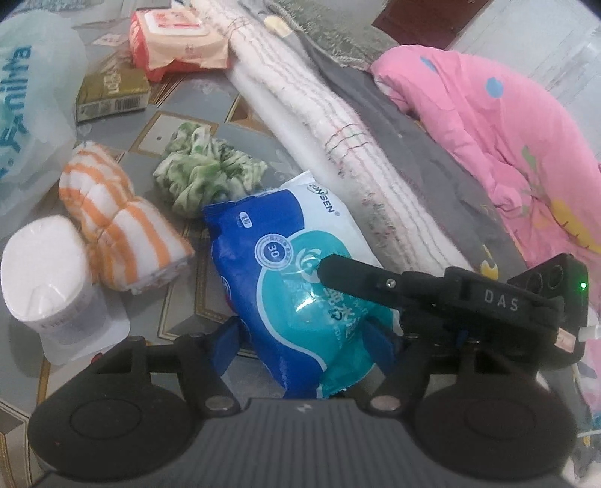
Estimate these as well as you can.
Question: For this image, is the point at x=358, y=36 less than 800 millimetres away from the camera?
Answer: Yes

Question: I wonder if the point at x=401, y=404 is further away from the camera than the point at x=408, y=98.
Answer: No

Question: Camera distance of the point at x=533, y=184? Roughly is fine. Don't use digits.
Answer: Four hundred twenty-eight millimetres

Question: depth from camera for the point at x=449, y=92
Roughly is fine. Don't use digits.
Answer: Four hundred thirty-eight millimetres

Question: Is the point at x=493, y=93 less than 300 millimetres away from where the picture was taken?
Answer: No

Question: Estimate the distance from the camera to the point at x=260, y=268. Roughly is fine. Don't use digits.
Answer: One hundred thirty-seven millimetres

